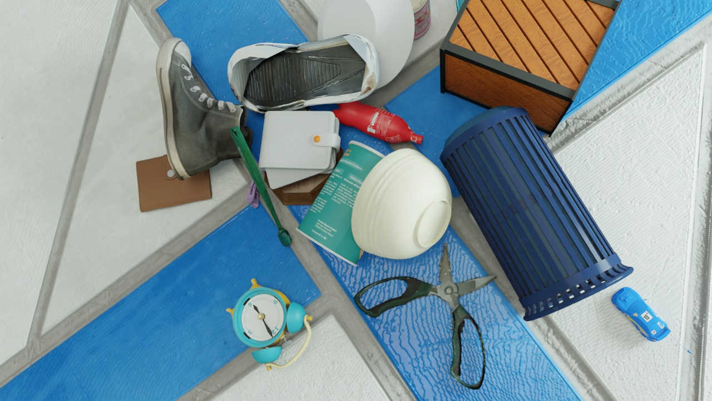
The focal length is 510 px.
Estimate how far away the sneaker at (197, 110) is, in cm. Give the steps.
Edge pixels: (171, 37), (202, 171)
Actual size across the line of sight: about 21.3 cm
Size in the image = sqrt((202 - 171)^2 + (171 - 37)^2) = 138 px
Distance from the camera = focal length * actual size / size in the image = 510 * 21.3 / 138 = 78.7 cm
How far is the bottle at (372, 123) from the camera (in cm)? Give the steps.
Edge pixels: (338, 107), (422, 141)
Actual size across the line of sight: about 13.4 cm
Size in the image = sqrt((422 - 338)^2 + (141 - 107)^2) = 91 px
Distance from the camera = focal length * actual size / size in the image = 510 * 13.4 / 91 = 75.1 cm
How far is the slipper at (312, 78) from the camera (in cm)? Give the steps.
Edge pixels: (228, 81), (379, 66)
Actual size across the line of sight: about 22.6 cm
Size in the image = sqrt((379 - 228)^2 + (81 - 66)^2) = 152 px
Distance from the camera = focal length * actual size / size in the image = 510 * 22.6 / 152 = 75.8 cm
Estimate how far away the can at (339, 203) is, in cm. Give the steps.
Edge pixels: (380, 152), (323, 248)
Actual size across the line of sight: about 15.5 cm
Size in the image = sqrt((380 - 323)^2 + (248 - 152)^2) = 112 px
Distance from the camera = focal length * actual size / size in the image = 510 * 15.5 / 112 = 70.6 cm
